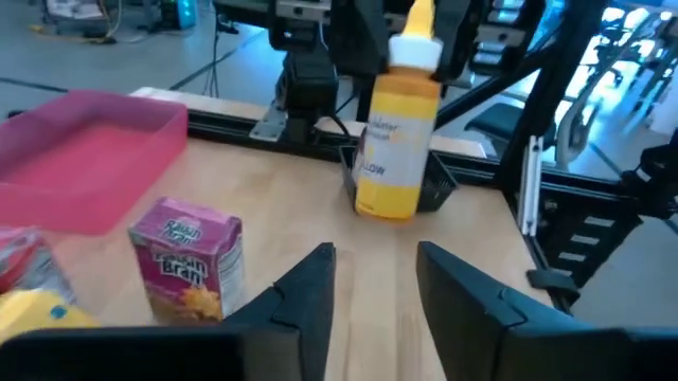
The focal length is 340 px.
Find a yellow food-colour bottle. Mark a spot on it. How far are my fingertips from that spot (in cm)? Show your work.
Where the fingertips would meet: pixel (373, 254), depth ≈ 11.0 cm
Yellow food-colour bottle: pixel (406, 95), depth ≈ 17.2 cm
Ahead = object depth - fingertip depth = 17.2 - 11.0 = 6.2 cm
Right of the fingertips ≈ 2.2 cm
Down from the fingertips ≈ -6.8 cm
Straight-line distance = √(ahead² + right² + down²) = √(6.2² + 2.2² + (-6.8)²) = 9.5 cm
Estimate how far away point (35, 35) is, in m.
3.561
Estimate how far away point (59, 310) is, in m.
0.203
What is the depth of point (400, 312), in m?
0.360
